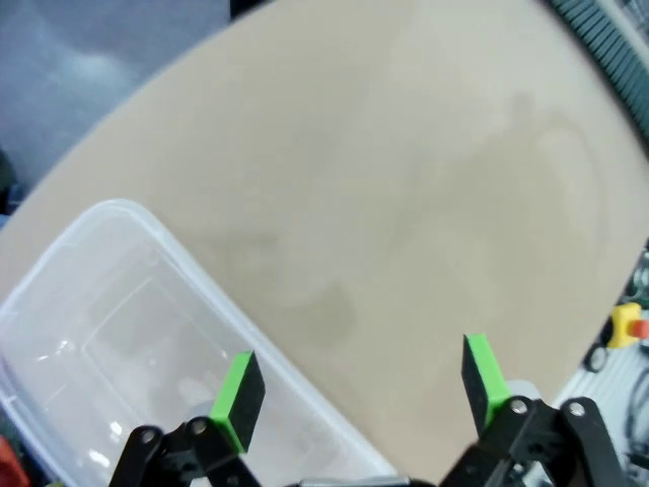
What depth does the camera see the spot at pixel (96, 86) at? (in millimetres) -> 1179
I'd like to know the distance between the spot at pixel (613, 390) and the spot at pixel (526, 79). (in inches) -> 25.8
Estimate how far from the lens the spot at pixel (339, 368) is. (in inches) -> 13.6
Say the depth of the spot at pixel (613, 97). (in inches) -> 17.5
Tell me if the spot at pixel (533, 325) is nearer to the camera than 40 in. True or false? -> True
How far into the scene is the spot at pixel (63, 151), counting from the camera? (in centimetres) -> 114.3
